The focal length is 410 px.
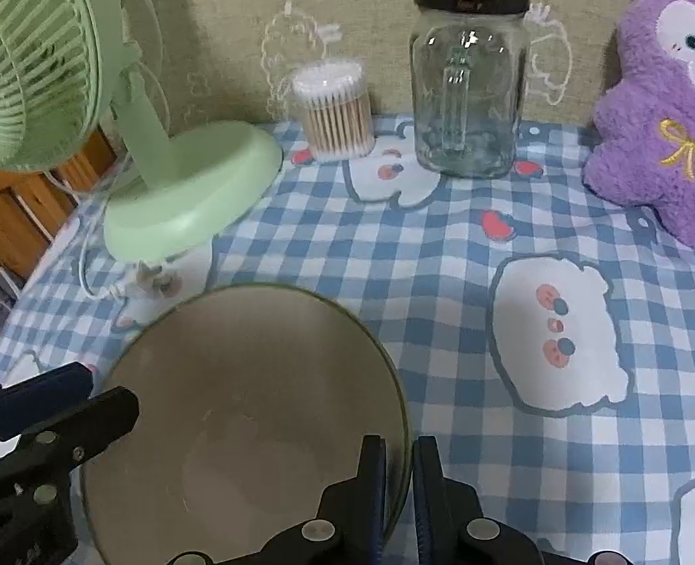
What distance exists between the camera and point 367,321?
0.220m

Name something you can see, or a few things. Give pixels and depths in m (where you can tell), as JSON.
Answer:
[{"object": "glass jar", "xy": [467, 87]}, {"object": "purple plush toy", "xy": [694, 107], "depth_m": 0.167}]

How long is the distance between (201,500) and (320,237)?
17.5 cm

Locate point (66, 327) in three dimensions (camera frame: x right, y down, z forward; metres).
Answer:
(-0.222, 0.025, 0.267)

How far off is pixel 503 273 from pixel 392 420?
0.134m

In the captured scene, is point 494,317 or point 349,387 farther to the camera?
point 494,317

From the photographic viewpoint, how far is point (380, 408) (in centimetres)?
13.3

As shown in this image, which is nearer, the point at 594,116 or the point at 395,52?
the point at 594,116

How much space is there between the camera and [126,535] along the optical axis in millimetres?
117

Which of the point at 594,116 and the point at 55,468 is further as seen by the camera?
the point at 594,116

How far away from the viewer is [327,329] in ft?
0.512

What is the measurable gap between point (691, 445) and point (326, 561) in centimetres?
19.4

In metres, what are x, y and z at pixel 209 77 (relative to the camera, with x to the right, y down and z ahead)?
(-0.139, -0.204, 0.356)

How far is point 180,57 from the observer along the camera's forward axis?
340mm

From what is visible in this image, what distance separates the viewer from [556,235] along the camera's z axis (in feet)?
0.780

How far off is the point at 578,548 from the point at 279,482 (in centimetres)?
13.4

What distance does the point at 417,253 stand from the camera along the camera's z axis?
245 mm

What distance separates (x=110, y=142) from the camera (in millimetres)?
436
